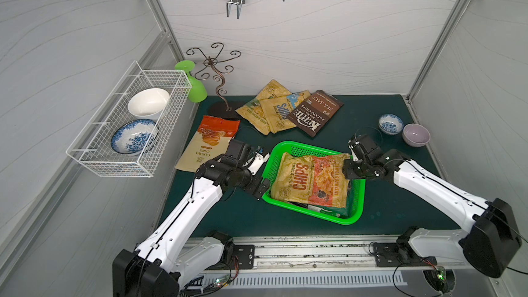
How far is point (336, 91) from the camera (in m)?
1.252
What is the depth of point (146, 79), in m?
0.788
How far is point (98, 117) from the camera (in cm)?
62.9
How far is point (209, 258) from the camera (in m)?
0.582
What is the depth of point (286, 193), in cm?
84.9
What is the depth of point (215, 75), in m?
0.992
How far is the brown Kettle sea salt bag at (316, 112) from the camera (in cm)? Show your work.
Edge pixels: (303, 100), (330, 123)
Real size ≈ 19.3 cm
Apparent size = √((330 − 303)² + (123 − 100)²) = 35 px
Focal length ≈ 220 px
Depth = focal length × real size ÷ apparent size = 220 × 19.3 ÷ 35 = 121.3 cm
